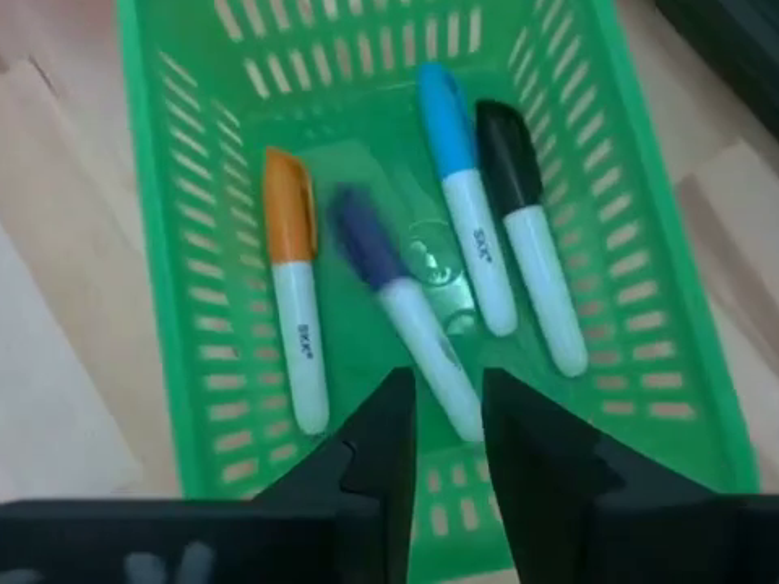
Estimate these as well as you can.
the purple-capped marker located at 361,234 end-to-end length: 9.0 centimeters
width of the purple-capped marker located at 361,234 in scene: 1.2 centimeters
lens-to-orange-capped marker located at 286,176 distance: 16.4 centimeters
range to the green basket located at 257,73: 16.1 centimeters
